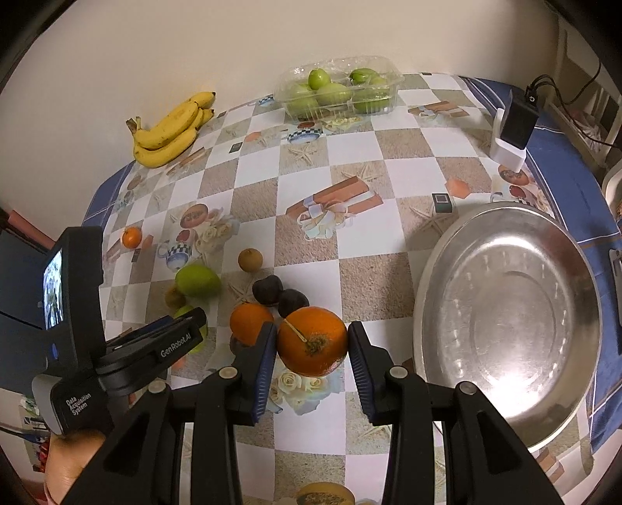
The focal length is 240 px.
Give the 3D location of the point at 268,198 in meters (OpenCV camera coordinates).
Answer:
(-0.051, -0.084, 0.281)

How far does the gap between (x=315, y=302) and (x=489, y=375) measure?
181 millimetres

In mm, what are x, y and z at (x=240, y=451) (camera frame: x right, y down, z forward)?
(-70, 186, 180)

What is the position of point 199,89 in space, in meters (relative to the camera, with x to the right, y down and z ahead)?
(-0.235, -0.376, 0.362)

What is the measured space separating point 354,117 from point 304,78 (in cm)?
13.3

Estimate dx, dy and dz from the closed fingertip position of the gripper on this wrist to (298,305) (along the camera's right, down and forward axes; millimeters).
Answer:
(-11, -3, 77)

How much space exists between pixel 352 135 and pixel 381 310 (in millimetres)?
235

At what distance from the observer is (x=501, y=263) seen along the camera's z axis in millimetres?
181

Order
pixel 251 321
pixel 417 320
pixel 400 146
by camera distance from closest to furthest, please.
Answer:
1. pixel 417 320
2. pixel 251 321
3. pixel 400 146

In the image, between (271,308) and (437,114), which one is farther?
(437,114)

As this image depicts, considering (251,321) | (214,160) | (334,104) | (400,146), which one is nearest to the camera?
(251,321)

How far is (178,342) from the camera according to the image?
0.130 m

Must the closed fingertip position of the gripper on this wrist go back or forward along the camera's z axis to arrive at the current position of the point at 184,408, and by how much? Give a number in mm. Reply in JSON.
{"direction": "back", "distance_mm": 69}

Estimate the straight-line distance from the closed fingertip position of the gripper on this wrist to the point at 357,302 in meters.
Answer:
0.092

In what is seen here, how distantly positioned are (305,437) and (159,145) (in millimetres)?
541

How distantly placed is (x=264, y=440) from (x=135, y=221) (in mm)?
421

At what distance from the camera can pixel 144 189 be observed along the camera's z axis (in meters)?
0.392

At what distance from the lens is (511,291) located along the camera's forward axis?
0.170m

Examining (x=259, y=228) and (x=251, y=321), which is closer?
(x=251, y=321)

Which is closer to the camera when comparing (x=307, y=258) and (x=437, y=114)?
(x=307, y=258)

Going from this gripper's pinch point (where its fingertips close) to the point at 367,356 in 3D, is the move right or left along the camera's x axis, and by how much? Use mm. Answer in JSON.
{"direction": "right", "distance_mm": 21}

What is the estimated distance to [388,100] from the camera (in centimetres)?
26.8

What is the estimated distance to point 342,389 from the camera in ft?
0.609

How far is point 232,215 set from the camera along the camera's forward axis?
0.288 meters

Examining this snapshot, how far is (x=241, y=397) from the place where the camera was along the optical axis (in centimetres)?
6.7

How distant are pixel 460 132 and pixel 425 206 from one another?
0.158m

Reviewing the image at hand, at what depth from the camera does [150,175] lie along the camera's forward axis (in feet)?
1.339
